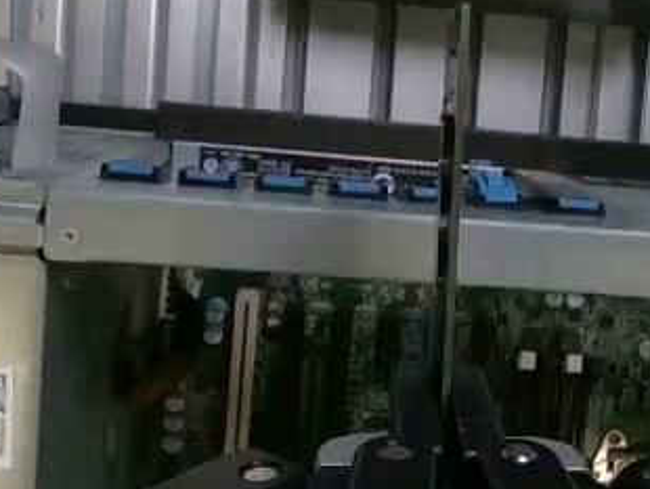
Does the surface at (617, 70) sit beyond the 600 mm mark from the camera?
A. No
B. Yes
A.

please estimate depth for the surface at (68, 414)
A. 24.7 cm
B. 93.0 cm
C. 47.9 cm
A.

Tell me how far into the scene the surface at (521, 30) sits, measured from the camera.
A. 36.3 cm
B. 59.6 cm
A.

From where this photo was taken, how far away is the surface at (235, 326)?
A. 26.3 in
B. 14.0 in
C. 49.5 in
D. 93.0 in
B.

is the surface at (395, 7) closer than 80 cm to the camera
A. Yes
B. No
A.

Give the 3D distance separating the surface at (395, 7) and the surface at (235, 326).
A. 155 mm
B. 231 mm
A.

